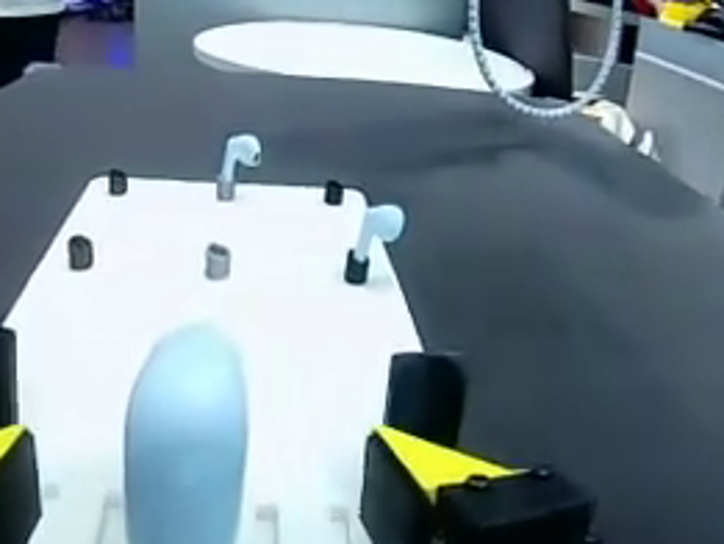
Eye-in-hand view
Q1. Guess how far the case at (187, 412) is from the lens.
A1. 0.096 meters or so.

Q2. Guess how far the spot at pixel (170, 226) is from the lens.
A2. 0.273 meters, roughly.

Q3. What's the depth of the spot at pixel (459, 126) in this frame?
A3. Approximately 0.530 meters.

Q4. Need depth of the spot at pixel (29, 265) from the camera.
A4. 0.233 meters.

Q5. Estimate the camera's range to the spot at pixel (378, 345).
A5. It's roughly 0.217 meters from the lens.

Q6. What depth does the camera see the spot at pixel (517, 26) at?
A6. The spot at pixel (517, 26) sits about 1.106 meters away.

